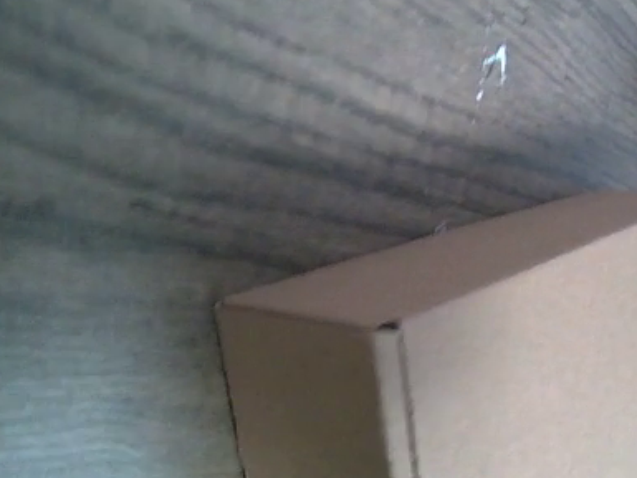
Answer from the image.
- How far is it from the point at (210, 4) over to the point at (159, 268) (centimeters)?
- 5.7 cm
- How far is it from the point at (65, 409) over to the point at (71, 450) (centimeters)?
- 0.8 cm
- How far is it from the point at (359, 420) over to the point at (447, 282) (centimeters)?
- 3.6 cm
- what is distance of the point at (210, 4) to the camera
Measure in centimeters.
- 14.4 cm
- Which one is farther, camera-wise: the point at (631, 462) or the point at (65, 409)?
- the point at (631, 462)
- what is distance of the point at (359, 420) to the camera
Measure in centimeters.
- 11.3 cm
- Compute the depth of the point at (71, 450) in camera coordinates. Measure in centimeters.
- 12.5 cm
